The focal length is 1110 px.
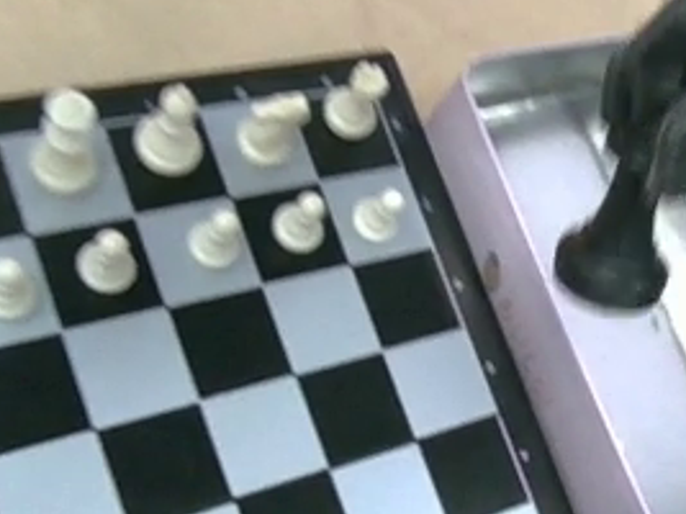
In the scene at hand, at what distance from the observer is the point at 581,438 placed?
1.189 feet

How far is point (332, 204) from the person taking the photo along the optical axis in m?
0.390

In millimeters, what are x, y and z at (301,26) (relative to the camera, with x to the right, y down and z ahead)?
(-13, -85, 434)

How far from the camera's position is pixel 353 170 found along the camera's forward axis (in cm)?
39.7

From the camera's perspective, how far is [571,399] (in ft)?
1.187

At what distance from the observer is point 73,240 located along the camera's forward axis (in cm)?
35.9

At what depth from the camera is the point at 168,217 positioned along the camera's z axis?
37.1cm

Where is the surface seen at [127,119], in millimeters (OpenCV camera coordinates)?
(-67, -43, 381)

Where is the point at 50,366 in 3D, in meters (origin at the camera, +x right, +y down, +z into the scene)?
(-0.083, 0.033, 0.342)

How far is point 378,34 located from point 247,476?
7.36 inches

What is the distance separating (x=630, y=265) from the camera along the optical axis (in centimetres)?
17.7

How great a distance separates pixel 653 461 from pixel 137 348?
19.1 centimetres

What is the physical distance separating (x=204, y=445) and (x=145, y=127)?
103 mm

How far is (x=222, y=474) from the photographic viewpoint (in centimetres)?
34.3

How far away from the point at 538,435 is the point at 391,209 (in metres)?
0.093

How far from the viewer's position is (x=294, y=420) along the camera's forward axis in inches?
14.00

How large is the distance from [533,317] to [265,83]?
123 millimetres
